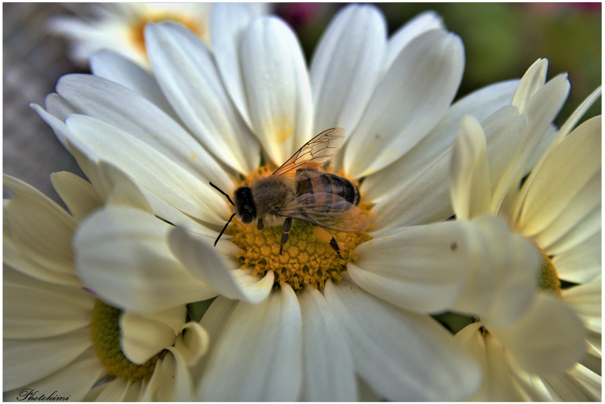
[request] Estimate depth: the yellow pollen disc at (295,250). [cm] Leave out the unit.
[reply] 6.1
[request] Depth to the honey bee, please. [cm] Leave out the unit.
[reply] 6.2
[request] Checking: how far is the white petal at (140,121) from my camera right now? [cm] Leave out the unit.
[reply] 6.2
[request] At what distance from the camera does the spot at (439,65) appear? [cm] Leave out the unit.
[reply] 6.6
